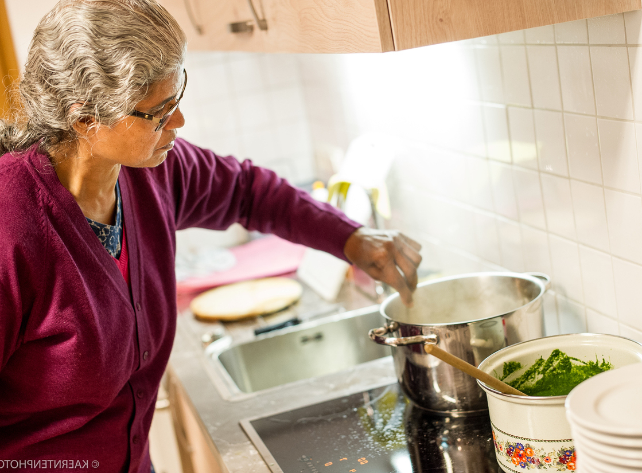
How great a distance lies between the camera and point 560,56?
1061 mm

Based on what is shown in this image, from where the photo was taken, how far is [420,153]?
163cm

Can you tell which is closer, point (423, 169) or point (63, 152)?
point (63, 152)

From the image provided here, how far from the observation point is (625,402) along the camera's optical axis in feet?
2.23

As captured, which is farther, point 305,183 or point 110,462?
point 305,183

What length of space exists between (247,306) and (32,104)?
1.04 metres

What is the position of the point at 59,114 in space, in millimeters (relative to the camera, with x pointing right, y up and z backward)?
(-360, 168, -942)

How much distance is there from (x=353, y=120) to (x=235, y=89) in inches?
24.0

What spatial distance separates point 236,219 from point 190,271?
34.3 inches

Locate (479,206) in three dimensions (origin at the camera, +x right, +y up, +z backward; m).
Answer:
(0.33, 0.06, -1.42)

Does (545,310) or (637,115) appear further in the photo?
(545,310)

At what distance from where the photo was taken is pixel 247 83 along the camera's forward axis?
246 centimetres

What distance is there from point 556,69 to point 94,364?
2.77 feet

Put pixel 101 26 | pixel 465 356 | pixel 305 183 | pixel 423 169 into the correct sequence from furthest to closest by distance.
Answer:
pixel 305 183
pixel 423 169
pixel 465 356
pixel 101 26

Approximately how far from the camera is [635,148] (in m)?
0.96

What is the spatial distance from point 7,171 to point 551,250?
0.90 metres

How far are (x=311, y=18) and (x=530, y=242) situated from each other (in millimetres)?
589

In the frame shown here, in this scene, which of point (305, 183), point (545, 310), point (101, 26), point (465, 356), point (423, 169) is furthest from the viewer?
point (305, 183)

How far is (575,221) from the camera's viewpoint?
1.13 m

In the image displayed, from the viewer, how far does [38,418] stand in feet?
3.50

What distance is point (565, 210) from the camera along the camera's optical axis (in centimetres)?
115

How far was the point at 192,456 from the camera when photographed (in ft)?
5.32

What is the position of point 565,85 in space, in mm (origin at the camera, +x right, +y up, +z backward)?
(380, 234, -1064)
